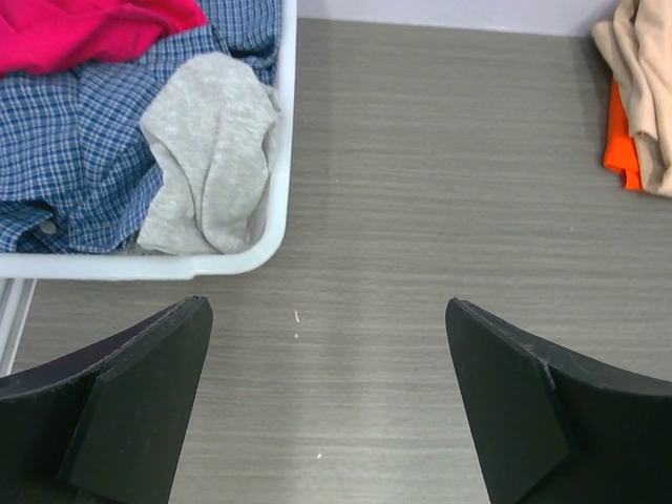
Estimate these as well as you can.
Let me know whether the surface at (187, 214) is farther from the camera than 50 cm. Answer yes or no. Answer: No
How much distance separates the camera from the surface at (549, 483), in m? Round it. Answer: 0.08
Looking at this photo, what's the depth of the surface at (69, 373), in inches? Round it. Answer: 3
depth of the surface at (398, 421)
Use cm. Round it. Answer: 35
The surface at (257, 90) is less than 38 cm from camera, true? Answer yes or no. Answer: Yes
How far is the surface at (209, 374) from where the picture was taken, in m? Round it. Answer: 0.36
